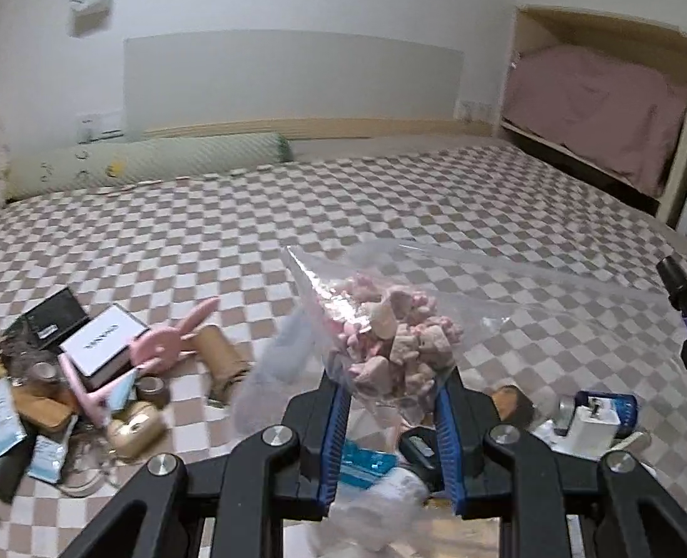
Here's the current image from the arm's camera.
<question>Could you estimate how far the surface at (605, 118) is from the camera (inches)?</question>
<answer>Around 36.5 inches</answer>
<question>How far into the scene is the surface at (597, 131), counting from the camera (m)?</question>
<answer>Around 0.969 metres</answer>
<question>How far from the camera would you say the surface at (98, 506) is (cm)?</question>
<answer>Around 28.5 centimetres</answer>
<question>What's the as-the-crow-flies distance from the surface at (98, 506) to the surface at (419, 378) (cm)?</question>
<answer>Around 39.4 centimetres</answer>
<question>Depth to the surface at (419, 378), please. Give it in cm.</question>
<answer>Around 10.0 centimetres</answer>
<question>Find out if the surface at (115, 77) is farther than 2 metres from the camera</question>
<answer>No</answer>
